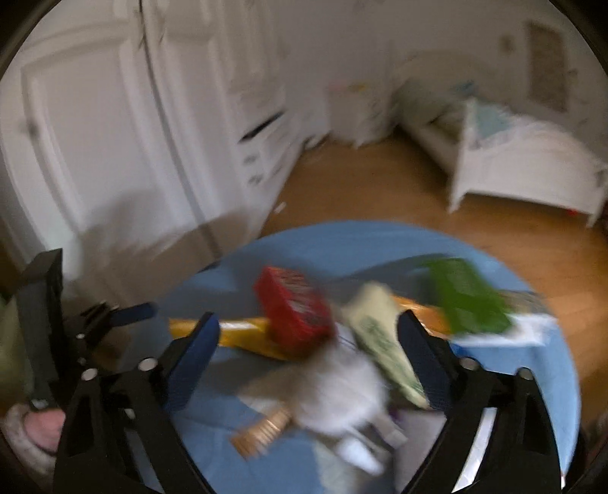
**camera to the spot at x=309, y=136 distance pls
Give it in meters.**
2.41 meters

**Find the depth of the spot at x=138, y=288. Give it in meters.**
0.48 meters

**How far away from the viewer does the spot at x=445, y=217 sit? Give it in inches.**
53 inches

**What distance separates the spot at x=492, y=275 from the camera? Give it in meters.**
0.25 meters

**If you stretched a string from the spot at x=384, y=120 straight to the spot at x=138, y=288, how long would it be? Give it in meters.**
2.68 meters

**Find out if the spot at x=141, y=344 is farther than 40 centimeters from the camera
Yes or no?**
no

